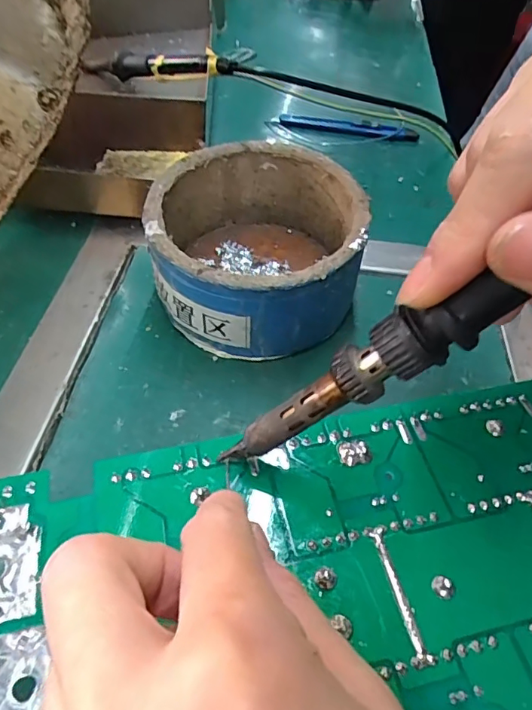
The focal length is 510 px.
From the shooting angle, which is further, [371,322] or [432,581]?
[371,322]

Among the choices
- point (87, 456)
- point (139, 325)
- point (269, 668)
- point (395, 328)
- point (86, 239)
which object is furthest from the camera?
point (86, 239)

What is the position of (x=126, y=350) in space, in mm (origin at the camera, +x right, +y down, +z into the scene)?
(-81, -3, 295)

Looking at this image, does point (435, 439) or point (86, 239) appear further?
point (86, 239)

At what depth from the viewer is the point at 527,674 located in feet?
0.50

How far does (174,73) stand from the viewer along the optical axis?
41.2 centimetres

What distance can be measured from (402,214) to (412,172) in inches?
2.58

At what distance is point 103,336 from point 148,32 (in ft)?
1.42

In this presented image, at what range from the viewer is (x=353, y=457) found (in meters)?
0.20

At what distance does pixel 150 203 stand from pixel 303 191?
0.10 meters

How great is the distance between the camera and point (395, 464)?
19.6 cm

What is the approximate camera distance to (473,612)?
16.3 centimetres

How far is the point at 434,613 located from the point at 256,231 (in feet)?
0.86

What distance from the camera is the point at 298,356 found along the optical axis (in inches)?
11.69

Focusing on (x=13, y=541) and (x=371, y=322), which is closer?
(x=13, y=541)

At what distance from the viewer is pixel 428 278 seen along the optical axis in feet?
0.43

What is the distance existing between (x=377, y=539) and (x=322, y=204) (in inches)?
8.57

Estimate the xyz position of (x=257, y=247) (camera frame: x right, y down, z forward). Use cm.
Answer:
(-0.6, -7.3, 34.7)

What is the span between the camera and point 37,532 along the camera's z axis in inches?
6.85

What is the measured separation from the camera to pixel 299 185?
0.33 m

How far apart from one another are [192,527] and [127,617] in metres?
0.03

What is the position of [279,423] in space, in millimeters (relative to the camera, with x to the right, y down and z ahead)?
(4, 23, 173)

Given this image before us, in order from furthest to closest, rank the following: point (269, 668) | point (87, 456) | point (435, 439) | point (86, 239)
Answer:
point (86, 239), point (87, 456), point (435, 439), point (269, 668)
